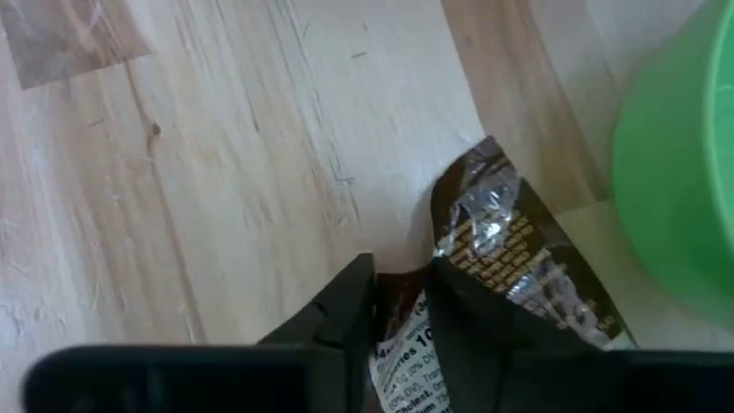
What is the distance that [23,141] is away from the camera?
9.9cm

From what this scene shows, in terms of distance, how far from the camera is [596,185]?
10.1 centimetres

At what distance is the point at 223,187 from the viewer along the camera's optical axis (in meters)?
0.100

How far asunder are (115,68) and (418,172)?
0.283ft

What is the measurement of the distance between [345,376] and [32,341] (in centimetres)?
9.5

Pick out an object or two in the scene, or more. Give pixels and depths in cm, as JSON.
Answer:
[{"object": "brown foil packet", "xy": [506, 270], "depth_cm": 9.6}]

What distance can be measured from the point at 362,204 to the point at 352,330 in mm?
41

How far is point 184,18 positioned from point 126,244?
6.3cm

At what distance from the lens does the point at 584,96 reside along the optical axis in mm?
101

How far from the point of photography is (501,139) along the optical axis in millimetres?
101

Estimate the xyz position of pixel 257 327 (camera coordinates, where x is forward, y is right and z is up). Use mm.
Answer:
(99, -29, -32)

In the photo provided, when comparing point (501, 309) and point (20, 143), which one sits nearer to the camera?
point (501, 309)

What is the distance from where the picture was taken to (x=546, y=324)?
0.066m

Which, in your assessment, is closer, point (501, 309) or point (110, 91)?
point (501, 309)

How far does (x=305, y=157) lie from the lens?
0.100 m

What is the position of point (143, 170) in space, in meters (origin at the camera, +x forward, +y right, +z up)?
(0.099, -0.060, 0.010)

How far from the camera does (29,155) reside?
0.099 metres
